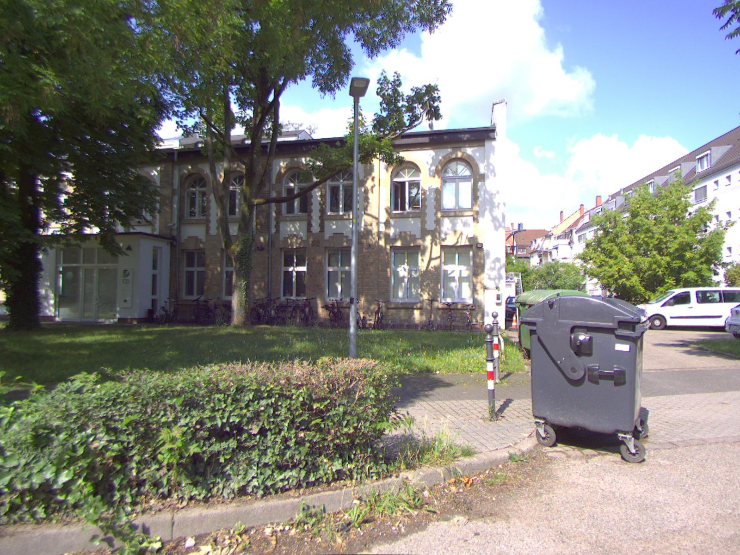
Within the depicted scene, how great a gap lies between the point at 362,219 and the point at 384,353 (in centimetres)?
1202

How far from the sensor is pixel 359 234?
19844 millimetres

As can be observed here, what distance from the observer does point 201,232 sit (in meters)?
21.4

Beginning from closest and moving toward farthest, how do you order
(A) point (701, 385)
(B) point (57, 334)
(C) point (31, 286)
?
(A) point (701, 385) → (B) point (57, 334) → (C) point (31, 286)

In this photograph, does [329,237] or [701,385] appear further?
[329,237]

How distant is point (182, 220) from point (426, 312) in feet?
39.7

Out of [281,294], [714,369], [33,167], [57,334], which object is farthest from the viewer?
[281,294]

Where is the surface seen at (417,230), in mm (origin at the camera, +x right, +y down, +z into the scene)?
(2018, -1912, 19299)

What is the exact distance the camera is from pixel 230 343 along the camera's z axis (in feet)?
31.1

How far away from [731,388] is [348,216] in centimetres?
1520

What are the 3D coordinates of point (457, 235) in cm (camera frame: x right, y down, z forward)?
(360, -165, 1880)

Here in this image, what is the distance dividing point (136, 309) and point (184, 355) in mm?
13642

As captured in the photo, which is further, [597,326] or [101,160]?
[101,160]

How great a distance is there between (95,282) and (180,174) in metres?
6.09

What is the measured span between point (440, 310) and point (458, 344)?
8757 mm

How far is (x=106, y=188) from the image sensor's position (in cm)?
1383

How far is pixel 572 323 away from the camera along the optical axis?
14.7 ft

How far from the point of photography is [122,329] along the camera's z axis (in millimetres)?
12509

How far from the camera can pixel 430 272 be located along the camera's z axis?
1905 cm

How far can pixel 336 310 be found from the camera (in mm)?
17584

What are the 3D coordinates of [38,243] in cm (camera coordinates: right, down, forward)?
(-1057, -105, 1448)

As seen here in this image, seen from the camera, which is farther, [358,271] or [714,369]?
[358,271]

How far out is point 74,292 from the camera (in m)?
22.1
